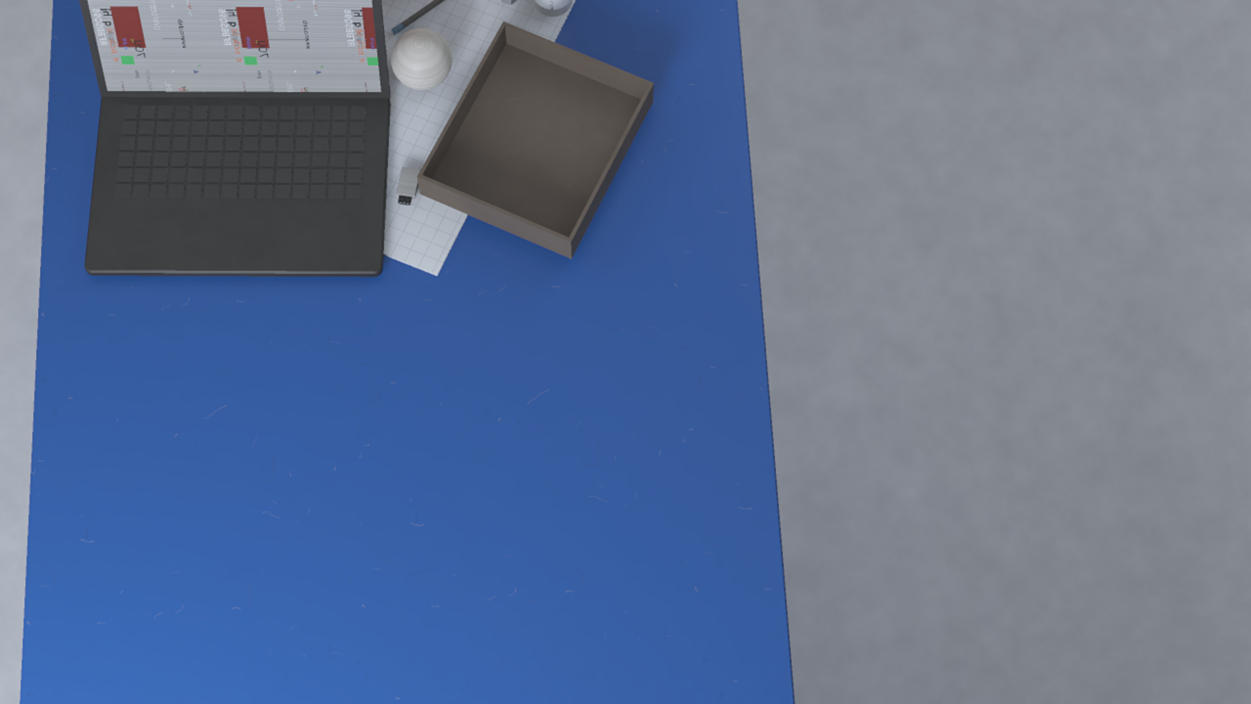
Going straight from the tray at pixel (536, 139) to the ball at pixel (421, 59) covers 0.15 m.
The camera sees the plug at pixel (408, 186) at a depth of 2.43 m.
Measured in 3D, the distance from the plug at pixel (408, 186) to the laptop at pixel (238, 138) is 0.19 m.
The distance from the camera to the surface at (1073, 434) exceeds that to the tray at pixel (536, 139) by 0.82 m.
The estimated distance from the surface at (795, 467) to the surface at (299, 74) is 1.11 m.
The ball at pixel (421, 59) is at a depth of 2.42 m.
